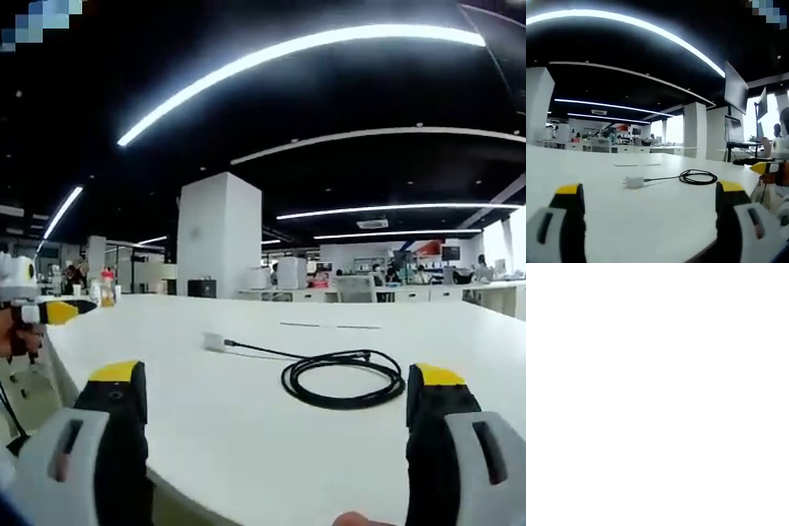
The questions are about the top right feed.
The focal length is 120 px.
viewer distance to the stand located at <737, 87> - 33.5 in.
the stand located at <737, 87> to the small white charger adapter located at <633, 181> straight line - 45.3 in.
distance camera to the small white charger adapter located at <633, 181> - 12.5 in.
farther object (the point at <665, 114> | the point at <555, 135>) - The point at <665, 114>.
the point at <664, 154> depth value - 52.2 in.
